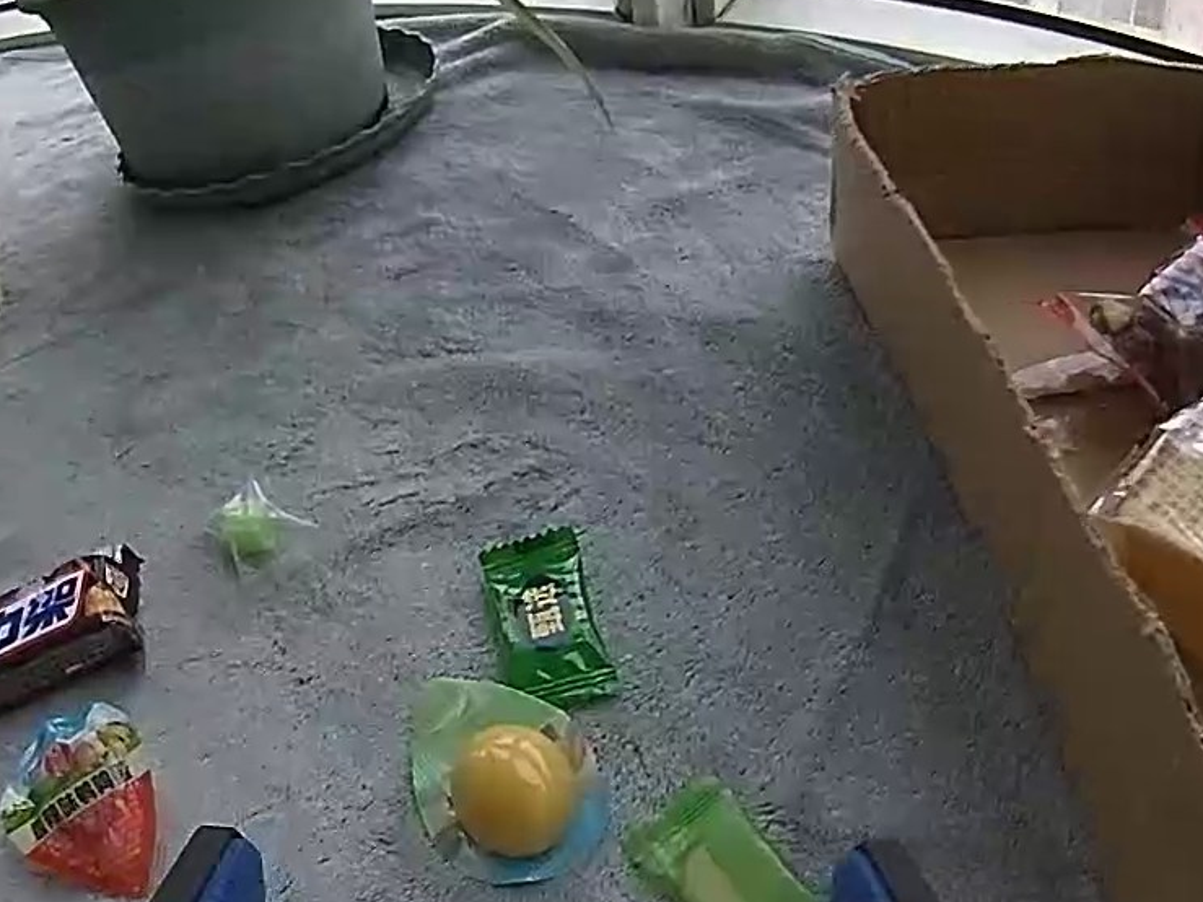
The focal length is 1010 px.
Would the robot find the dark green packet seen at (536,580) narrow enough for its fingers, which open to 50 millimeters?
Yes

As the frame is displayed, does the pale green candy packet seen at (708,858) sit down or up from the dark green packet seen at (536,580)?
down

